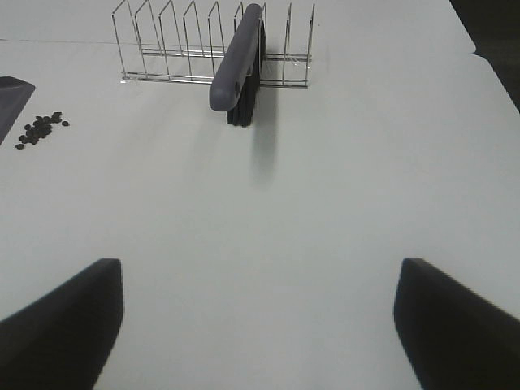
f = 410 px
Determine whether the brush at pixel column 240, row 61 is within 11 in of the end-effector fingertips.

no

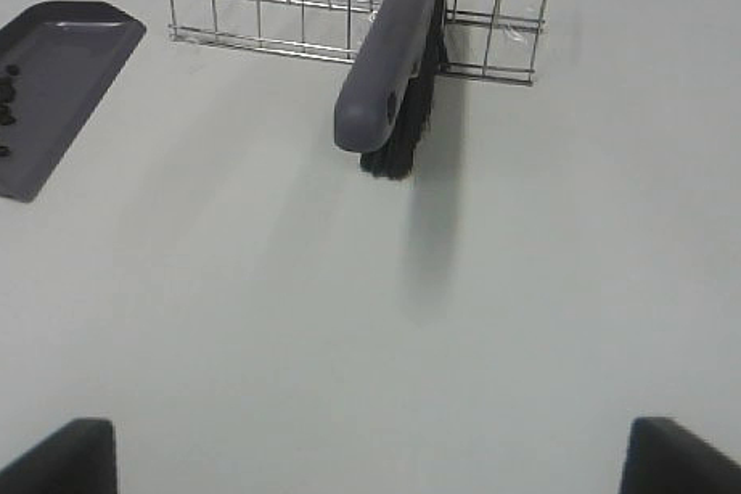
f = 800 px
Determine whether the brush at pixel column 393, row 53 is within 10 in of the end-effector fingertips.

no

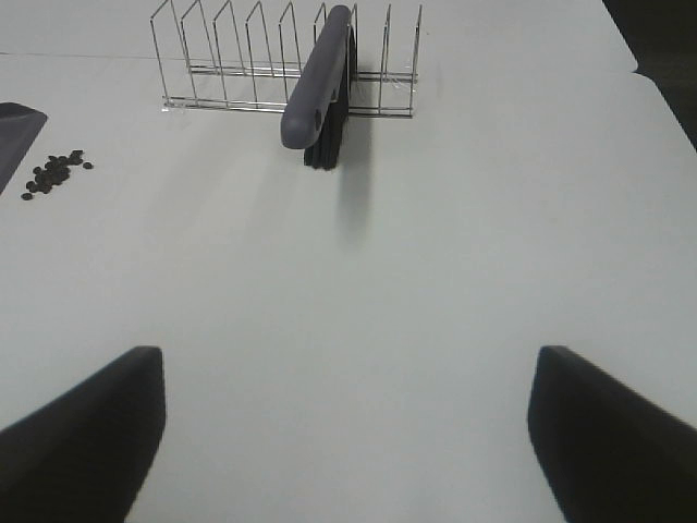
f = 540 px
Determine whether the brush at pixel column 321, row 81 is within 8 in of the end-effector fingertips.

no

